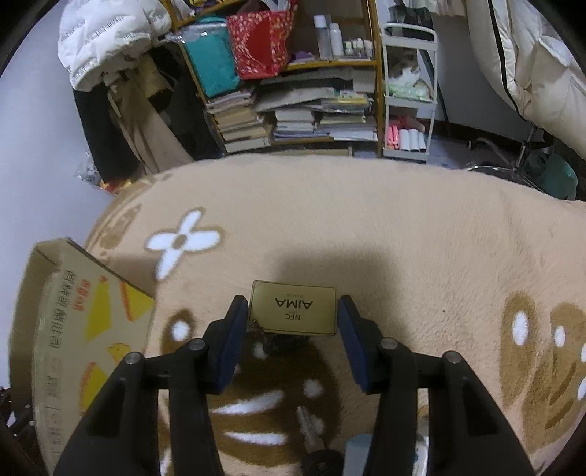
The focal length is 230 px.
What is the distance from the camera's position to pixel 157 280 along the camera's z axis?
0.20 m

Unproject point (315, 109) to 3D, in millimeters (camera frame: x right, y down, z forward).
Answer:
(86, -513, 755)

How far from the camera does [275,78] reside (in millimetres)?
670

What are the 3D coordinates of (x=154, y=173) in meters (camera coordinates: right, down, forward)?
(-0.635, -0.321, 0.863)

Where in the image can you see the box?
[73,322]

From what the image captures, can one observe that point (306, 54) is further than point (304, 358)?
Yes

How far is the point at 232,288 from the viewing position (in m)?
0.18

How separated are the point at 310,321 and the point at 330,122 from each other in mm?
871

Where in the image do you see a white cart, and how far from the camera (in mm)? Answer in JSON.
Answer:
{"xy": [408, 92], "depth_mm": 568}

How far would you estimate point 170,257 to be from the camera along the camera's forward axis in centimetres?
21.0

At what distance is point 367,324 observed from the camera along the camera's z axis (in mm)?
88

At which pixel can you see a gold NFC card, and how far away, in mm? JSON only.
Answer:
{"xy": [293, 319], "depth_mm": 113}

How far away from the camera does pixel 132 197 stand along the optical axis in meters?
0.34

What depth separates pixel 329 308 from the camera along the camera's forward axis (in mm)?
115

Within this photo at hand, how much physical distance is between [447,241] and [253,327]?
0.17m

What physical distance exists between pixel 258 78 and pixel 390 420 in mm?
830

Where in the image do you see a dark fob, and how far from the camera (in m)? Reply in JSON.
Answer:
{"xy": [275, 341], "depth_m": 0.149}

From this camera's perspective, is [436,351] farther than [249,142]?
No

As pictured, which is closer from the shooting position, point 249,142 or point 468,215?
point 468,215

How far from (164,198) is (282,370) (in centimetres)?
27.9

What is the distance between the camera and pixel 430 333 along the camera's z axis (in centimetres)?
12.9

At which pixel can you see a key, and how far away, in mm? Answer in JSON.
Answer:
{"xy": [311, 428], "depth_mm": 111}
